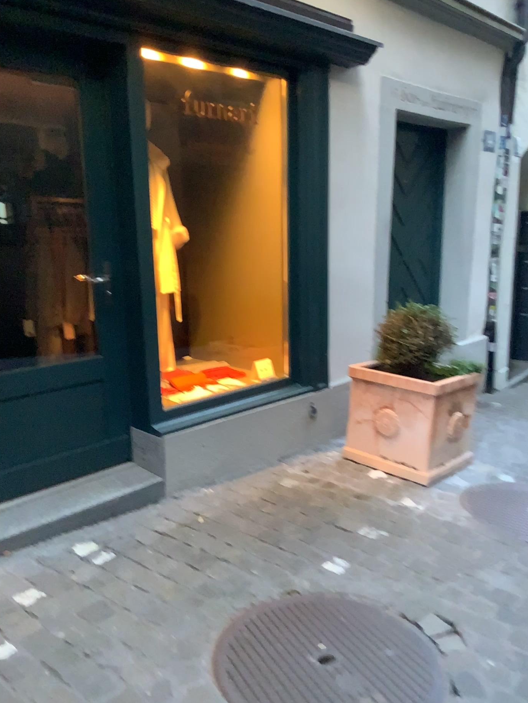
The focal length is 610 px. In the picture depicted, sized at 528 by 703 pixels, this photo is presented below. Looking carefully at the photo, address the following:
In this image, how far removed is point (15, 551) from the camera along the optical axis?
2.47m

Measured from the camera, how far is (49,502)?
2717 mm

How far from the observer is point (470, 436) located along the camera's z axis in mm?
4028

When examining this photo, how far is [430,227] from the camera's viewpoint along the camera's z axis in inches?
189

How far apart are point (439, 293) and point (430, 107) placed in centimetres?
146

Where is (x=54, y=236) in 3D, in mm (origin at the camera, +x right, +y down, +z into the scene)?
(-1320, -729, 3827)

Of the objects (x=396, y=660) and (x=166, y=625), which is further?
(x=166, y=625)

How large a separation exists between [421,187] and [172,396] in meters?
2.70

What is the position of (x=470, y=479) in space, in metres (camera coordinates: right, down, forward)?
(1.14, 0.71, 3.36)

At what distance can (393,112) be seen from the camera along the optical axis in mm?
3972

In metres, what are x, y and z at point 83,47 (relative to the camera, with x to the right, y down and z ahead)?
(-0.75, -1.28, 2.53)

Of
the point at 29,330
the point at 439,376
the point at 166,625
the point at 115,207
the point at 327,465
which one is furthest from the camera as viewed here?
the point at 29,330

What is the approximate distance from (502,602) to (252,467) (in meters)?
1.50

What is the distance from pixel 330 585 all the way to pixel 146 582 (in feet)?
2.25

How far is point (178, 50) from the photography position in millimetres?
2773

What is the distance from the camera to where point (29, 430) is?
2696mm

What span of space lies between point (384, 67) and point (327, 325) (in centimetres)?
165

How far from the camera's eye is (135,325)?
293 cm

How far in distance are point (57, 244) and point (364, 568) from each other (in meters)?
2.71

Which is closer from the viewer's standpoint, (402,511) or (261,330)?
(402,511)

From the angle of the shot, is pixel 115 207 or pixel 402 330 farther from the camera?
pixel 402 330

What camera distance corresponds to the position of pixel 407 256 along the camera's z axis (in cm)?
470

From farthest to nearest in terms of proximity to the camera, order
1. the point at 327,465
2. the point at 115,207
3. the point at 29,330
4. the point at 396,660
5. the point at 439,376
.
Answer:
1. the point at 29,330
2. the point at 327,465
3. the point at 439,376
4. the point at 115,207
5. the point at 396,660
